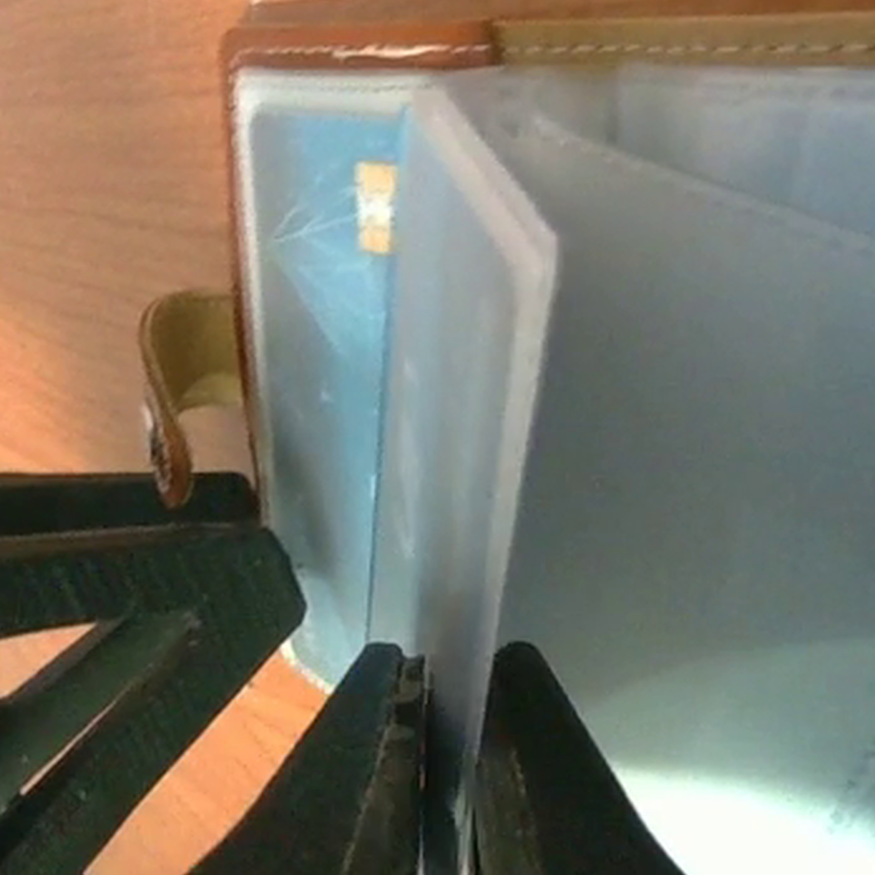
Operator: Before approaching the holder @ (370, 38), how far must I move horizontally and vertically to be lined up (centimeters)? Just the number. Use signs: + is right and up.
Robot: -1.1, +5.0
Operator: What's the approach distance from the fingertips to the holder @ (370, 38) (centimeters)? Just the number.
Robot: 5.6
